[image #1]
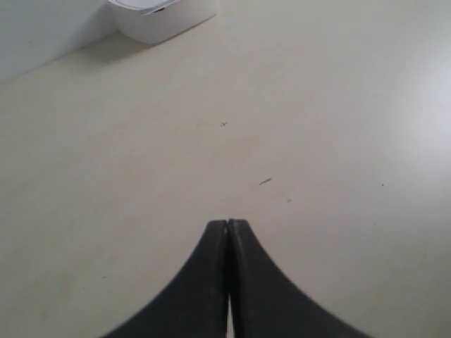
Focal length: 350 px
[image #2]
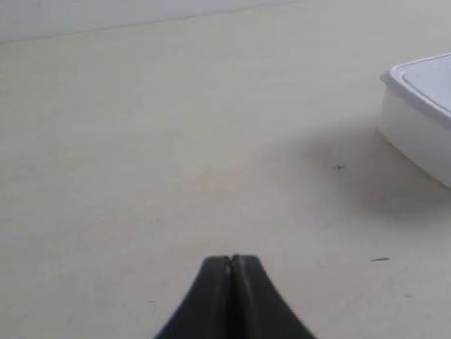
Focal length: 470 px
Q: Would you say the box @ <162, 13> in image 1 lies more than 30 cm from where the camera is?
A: yes
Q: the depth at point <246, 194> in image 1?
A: 32.7 cm
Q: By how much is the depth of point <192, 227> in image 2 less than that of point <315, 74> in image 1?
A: 10.0 cm
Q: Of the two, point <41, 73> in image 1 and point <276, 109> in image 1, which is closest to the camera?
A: point <276, 109> in image 1
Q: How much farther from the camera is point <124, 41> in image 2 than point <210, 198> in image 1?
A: 29.1 cm
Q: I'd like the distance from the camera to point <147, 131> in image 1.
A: 42.4 cm
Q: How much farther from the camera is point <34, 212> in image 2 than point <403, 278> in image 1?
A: 12.1 cm
